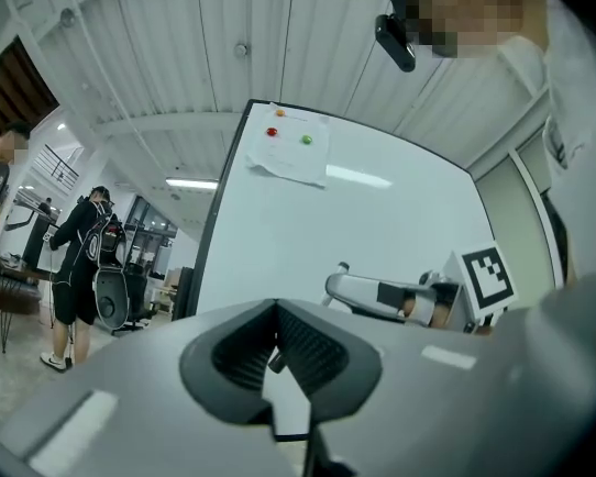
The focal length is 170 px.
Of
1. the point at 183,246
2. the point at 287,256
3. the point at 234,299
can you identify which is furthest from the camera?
the point at 183,246

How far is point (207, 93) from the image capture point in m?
1.149

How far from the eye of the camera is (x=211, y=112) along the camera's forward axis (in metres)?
1.339

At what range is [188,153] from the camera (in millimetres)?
1897

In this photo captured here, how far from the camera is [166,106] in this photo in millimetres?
1167

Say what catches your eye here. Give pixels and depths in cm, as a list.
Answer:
- paper sheet (289, 148): 38.7 cm

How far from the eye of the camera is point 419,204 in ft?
1.420

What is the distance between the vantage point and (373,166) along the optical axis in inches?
17.08

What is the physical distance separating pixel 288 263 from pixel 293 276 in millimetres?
26

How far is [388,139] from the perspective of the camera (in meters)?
0.501

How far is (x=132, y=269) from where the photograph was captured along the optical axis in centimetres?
168.5

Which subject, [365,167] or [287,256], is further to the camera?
[365,167]

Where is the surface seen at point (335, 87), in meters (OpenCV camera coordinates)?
(0.393, -1.373, 1.169)

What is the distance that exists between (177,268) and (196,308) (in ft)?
11.018

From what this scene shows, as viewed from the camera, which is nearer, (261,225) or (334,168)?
(261,225)

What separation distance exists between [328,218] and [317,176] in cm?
10.8

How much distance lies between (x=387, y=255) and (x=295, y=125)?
1.391ft

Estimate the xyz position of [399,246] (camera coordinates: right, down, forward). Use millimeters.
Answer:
(244, 23, 374)
